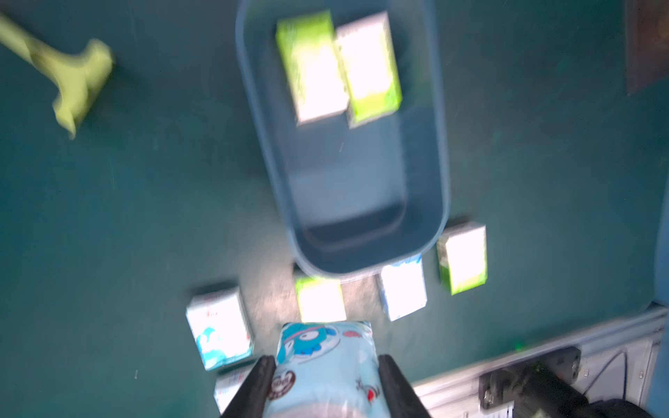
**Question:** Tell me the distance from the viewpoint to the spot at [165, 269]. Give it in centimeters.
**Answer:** 26.2 centimeters

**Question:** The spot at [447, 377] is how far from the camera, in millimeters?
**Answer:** 380 millimeters

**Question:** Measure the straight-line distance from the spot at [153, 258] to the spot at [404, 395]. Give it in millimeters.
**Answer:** 287 millimeters

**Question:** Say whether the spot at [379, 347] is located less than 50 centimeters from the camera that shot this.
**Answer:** Yes

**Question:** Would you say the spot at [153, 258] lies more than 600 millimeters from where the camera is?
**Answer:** No

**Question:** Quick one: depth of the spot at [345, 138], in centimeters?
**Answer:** 26.6 centimeters

